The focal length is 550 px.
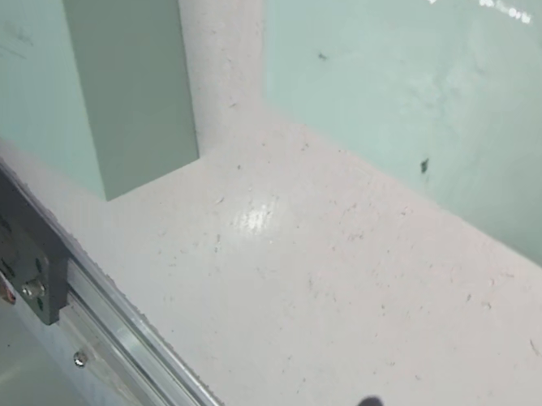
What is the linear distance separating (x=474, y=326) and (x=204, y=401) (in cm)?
17.5

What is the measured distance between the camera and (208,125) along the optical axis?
0.678 ft

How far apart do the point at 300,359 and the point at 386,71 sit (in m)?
0.147

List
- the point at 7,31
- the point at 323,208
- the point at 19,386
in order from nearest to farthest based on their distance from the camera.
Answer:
the point at 323,208, the point at 7,31, the point at 19,386

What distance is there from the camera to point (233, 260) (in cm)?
23.0

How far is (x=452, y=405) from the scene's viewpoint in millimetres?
177

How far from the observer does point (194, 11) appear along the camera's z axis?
186 millimetres

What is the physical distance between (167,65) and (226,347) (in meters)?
0.120

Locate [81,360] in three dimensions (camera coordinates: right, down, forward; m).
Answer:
(-0.104, 0.083, 0.388)

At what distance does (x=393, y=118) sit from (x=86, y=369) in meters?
0.334

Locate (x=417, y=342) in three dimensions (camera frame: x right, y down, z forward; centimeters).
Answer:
(4.7, 4.1, 17.6)

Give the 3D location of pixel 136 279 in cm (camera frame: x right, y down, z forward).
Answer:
(-5.8, 3.1, 29.7)

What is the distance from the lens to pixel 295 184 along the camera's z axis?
0.186 m

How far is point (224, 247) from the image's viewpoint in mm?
231

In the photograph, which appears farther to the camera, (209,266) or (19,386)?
(19,386)

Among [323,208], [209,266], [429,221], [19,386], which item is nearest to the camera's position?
[429,221]

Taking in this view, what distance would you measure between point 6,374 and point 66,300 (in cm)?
20.0

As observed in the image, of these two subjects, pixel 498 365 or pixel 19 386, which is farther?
pixel 19 386

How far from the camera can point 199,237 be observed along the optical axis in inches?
9.51

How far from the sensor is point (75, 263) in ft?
1.131

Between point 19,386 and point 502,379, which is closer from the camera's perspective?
point 502,379

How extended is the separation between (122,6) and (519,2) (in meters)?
0.139

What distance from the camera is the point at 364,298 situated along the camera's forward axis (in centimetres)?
18.6
